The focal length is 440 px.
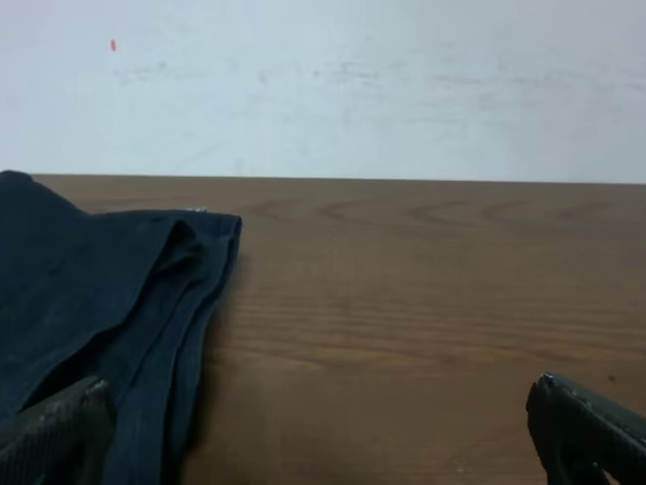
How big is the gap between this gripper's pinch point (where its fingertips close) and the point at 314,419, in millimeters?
201

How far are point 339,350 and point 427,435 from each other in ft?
0.290

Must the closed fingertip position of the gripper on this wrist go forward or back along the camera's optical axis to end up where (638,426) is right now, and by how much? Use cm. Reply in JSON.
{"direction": "back", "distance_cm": 2.7}

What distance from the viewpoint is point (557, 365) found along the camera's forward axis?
330mm

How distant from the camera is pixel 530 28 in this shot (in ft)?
1.712

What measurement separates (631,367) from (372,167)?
374mm

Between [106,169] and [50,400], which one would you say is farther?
[106,169]

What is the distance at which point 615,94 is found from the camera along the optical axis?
0.571 meters

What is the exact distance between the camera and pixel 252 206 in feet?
1.722

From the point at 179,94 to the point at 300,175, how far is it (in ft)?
0.600

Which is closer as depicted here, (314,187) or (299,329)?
(299,329)

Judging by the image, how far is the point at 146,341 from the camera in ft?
0.800

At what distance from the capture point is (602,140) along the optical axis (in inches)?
23.70

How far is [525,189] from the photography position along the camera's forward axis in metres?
0.612

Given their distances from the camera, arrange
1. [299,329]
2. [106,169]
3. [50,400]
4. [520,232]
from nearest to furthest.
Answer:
[50,400], [299,329], [520,232], [106,169]

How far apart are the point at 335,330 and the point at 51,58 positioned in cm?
46.1

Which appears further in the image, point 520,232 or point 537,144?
point 537,144

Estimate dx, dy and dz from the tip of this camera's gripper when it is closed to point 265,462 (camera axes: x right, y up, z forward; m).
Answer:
(-0.032, -0.094, 0.158)

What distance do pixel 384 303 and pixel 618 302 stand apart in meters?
0.221

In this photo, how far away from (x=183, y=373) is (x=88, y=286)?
0.277 ft

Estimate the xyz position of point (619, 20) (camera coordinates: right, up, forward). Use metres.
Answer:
(0.360, 0.269, 0.525)

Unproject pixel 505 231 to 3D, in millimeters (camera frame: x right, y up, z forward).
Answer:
(211, 13, 506)

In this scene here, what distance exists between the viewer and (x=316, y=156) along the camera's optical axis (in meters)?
0.586

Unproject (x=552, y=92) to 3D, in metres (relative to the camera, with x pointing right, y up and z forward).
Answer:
(0.297, 0.195, 0.563)

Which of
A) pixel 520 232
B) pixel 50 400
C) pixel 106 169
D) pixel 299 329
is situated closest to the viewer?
pixel 50 400

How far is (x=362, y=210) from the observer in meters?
0.530

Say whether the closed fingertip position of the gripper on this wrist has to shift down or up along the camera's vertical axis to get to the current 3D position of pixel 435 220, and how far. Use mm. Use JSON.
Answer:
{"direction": "up", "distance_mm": 60}
